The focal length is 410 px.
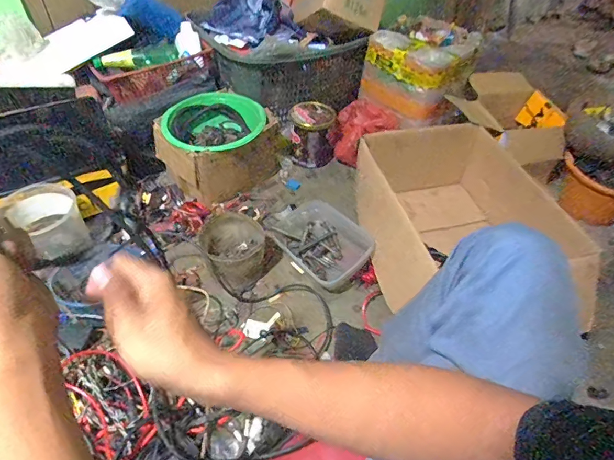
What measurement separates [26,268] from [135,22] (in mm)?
944

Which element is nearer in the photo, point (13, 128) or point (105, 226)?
point (13, 128)

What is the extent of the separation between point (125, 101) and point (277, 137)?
428mm

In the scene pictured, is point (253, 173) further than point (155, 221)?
Yes

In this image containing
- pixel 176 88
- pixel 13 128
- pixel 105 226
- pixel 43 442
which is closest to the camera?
pixel 43 442

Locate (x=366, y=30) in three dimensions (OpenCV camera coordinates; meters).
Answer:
(0.168, -0.568, 1.158)

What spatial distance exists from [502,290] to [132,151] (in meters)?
0.95

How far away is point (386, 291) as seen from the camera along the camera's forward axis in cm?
89.5

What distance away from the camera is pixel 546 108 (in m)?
1.22

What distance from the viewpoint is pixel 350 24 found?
116.1 cm

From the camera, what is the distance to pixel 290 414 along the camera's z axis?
32.1 cm

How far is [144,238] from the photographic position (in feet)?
3.43

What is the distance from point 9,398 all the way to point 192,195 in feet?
3.02

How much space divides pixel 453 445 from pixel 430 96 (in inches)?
40.96

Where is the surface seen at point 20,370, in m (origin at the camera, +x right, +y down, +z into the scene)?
(-0.184, 0.091, 0.261)

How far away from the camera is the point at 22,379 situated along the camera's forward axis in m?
0.26

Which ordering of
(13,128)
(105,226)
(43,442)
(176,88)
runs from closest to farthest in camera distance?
1. (43,442)
2. (13,128)
3. (105,226)
4. (176,88)

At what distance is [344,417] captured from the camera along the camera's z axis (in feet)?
1.09

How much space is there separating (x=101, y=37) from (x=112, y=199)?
1.343 feet

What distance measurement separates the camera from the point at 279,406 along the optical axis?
1.045ft

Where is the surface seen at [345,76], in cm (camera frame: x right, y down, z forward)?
(12.0, -47.7, 125.9)

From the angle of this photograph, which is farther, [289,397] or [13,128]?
[13,128]

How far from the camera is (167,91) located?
114.3 centimetres
